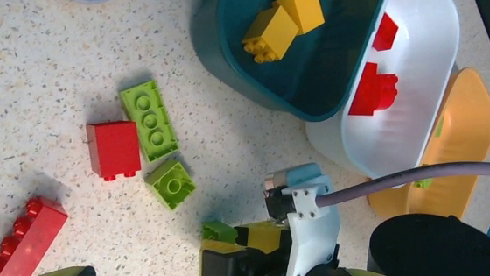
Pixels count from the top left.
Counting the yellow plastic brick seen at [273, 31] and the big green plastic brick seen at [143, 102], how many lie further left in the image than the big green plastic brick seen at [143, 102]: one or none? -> none
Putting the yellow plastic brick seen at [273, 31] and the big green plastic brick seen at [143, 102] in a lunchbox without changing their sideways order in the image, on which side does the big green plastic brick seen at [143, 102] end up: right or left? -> left
